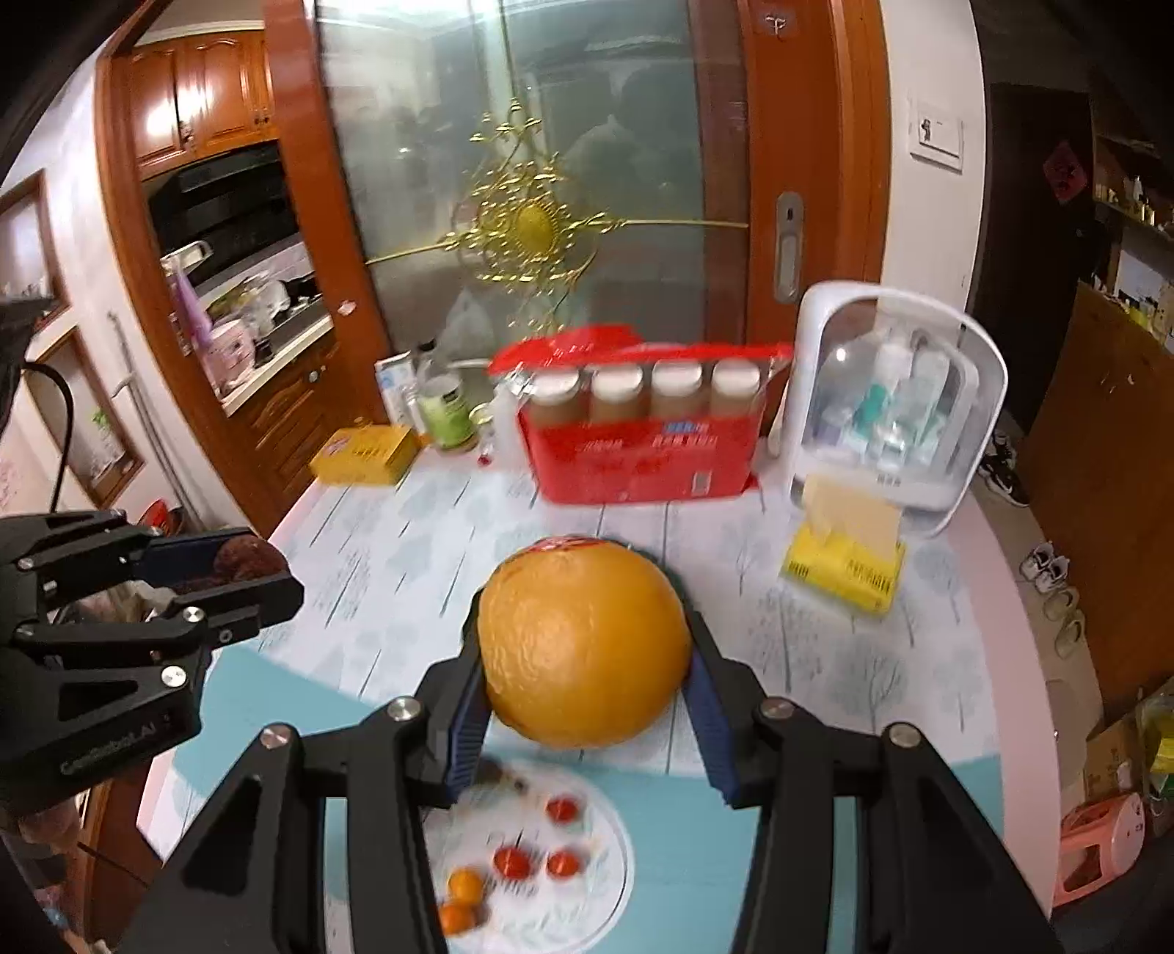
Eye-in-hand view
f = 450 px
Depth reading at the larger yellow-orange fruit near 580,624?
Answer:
About 3.5 in from the camera.
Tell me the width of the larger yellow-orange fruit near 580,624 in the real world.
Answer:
About 1.8 in, judging by the image.
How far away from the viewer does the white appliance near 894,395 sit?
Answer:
Its depth is about 17.7 in.
